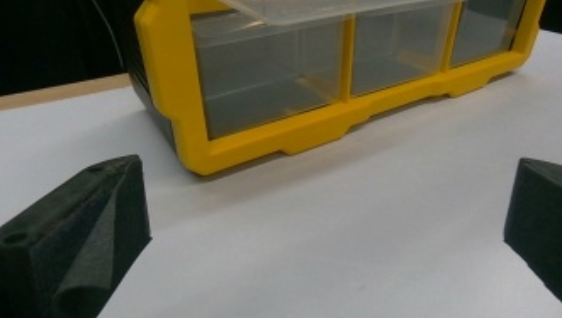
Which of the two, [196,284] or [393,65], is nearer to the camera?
[196,284]

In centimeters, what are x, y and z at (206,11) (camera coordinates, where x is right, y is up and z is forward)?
(-4.0, 8.0, 19.7)

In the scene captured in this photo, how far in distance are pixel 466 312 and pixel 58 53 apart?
5.508ft

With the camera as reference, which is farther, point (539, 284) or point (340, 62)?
point (340, 62)

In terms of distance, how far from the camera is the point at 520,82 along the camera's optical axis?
0.387 meters

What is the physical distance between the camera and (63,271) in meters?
0.063

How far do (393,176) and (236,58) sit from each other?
13.0cm

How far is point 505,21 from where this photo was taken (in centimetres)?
36.7

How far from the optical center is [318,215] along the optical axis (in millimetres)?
218

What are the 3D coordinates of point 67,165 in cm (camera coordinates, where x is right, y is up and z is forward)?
(-15.4, -0.5, 26.6)

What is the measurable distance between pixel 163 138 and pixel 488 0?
320 millimetres

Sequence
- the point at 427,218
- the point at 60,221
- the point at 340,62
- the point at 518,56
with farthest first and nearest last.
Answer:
1. the point at 518,56
2. the point at 340,62
3. the point at 427,218
4. the point at 60,221

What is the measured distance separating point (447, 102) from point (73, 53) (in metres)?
1.539

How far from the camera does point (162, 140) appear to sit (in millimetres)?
294

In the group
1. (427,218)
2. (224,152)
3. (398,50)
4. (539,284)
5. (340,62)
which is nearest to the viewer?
(539,284)

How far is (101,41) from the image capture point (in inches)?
58.71

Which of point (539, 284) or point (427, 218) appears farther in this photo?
point (427, 218)

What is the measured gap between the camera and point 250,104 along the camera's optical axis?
251mm

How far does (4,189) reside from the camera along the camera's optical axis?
0.242 m

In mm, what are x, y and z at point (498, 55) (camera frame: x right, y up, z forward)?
(232, 111, 383)

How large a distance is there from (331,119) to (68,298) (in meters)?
0.233

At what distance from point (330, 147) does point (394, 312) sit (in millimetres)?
142

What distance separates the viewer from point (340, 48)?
0.883ft
